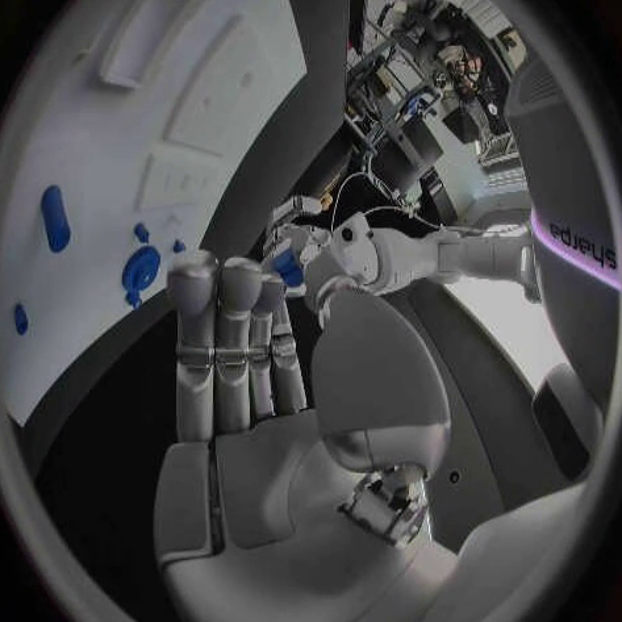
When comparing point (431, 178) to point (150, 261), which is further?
point (431, 178)

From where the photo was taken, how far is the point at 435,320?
1802 millimetres

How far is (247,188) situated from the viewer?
33.7 cm

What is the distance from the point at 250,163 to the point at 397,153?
3.759ft

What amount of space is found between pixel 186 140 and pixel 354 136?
1341mm

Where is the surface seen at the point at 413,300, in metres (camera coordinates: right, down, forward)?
(1.443, -0.119, 2.259)

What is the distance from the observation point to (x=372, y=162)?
3.480 ft

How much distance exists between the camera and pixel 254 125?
0.195m

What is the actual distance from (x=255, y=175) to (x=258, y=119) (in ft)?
0.463

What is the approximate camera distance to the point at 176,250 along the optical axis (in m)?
0.224

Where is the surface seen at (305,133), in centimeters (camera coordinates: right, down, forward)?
(-1.0, -35.1, 35.5)

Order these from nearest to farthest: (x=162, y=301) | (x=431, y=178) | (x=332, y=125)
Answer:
(x=162, y=301) < (x=332, y=125) < (x=431, y=178)

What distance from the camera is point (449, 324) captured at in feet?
5.287

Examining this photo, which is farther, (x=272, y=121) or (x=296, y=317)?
(x=296, y=317)

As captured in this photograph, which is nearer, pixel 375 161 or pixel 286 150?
pixel 286 150

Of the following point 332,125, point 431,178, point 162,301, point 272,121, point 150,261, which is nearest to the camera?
point 150,261

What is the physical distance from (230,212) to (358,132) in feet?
3.241

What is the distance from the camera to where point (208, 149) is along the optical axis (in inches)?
6.07

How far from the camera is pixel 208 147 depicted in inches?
6.00

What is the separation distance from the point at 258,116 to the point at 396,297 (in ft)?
8.999

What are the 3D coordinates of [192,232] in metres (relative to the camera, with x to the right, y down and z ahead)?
(-0.202, -0.109, 0.251)

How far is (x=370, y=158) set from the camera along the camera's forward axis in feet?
3.044

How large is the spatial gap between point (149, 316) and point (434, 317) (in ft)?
7.829
